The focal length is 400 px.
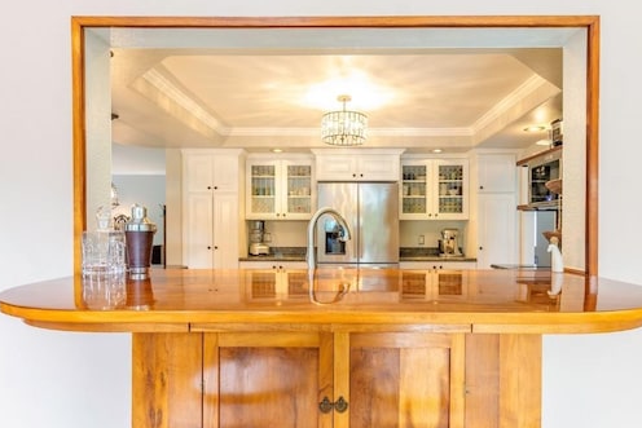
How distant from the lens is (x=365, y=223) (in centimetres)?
437

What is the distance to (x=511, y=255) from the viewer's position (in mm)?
4313

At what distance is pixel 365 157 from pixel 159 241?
6235 millimetres

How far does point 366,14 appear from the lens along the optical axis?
142 cm

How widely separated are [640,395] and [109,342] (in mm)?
1846

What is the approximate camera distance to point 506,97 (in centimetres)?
325

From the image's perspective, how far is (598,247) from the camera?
132 centimetres

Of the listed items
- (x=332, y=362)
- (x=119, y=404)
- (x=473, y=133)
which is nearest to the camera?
(x=332, y=362)

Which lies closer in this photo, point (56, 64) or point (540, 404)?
point (540, 404)

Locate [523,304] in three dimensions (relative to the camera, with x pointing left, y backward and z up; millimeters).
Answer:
(-473, -893, -212)

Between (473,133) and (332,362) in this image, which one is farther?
(473,133)

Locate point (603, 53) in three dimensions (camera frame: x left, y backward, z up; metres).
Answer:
(-0.98, -1.34, 0.56)

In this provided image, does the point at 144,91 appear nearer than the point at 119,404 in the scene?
No

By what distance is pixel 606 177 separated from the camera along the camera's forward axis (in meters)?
1.33

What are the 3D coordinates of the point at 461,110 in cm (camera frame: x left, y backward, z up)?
(-130, -364, 95)

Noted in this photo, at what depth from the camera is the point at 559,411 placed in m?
1.29

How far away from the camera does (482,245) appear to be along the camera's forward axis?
4.36 meters

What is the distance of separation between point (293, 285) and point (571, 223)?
1044mm

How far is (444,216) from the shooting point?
15.4 feet

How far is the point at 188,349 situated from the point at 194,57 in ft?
6.69

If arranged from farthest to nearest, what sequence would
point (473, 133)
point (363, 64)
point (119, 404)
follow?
1. point (473, 133)
2. point (363, 64)
3. point (119, 404)

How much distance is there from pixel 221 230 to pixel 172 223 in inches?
20.9

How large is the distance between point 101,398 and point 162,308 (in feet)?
2.59
